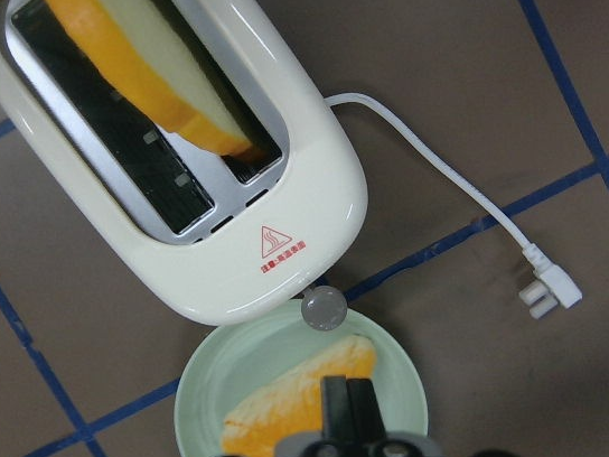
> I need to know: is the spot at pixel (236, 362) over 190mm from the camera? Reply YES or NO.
YES.
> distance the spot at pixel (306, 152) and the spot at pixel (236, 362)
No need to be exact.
229mm.
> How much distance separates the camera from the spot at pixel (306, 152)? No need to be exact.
251mm.
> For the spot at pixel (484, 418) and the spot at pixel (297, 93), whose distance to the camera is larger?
The spot at pixel (484, 418).
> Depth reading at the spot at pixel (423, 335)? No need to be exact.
420mm.
